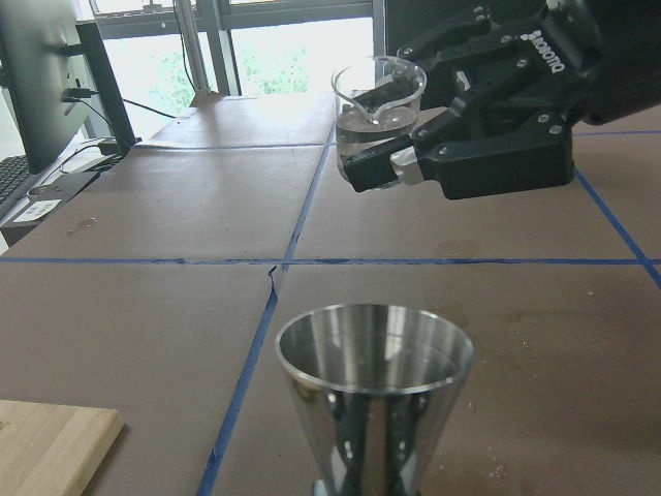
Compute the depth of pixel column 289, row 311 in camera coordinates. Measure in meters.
0.499
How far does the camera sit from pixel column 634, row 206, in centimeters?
62.2
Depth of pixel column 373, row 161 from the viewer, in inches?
9.1
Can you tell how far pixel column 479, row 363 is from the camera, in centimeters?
41.8
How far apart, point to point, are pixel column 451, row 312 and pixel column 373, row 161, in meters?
0.283
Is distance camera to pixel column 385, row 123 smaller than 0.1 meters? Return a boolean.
false
